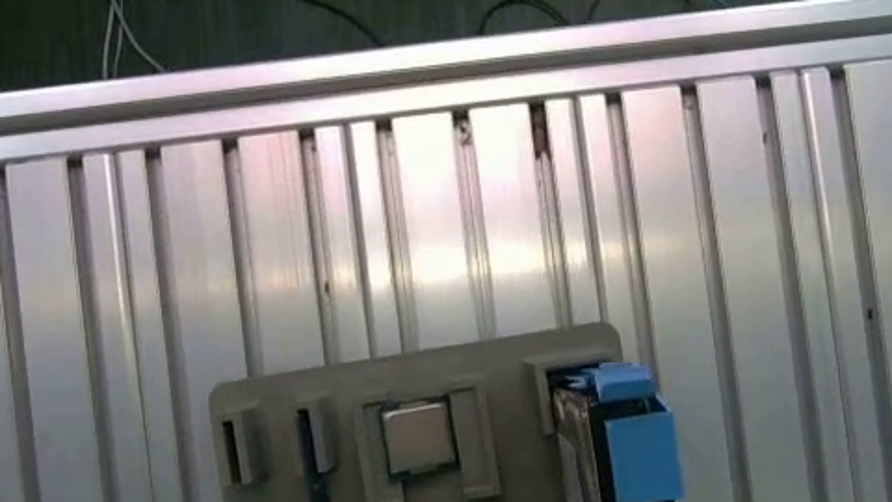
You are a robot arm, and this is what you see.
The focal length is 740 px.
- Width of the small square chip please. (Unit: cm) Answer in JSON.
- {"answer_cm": 3}
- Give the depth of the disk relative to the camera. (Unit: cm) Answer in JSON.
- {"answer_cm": 22}
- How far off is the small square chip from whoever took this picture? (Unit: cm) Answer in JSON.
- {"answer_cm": 36}
